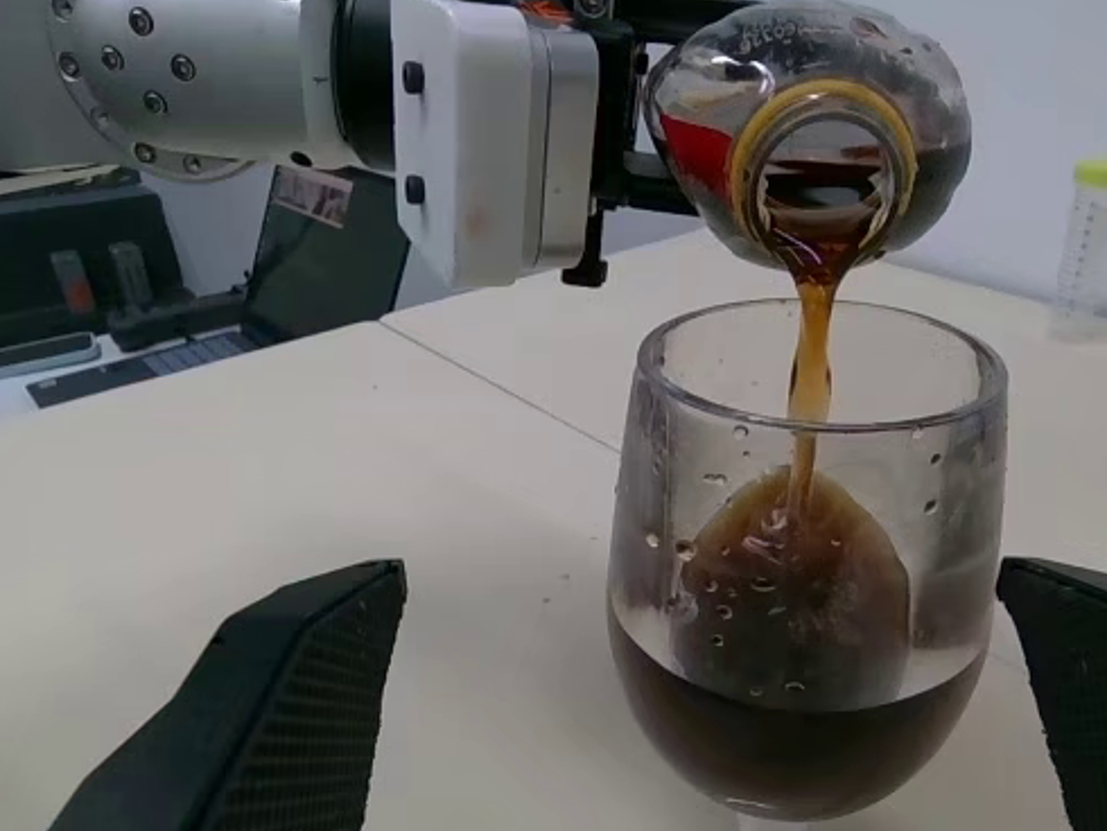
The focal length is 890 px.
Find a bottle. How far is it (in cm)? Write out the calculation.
Pixel: (807, 120)
Endpoints: (695, 204), (943, 52)
Size in pixels = sqrt((943 - 695)^2 + (204 - 52)^2) = 291 px
True size ≈ 4.6 cm
Distance = focal length * true size / size in pixels = 890 * 4.6 / 291 = 14.1 cm
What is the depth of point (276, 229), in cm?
94.4
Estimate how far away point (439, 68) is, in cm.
14.4
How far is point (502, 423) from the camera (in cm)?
50.8
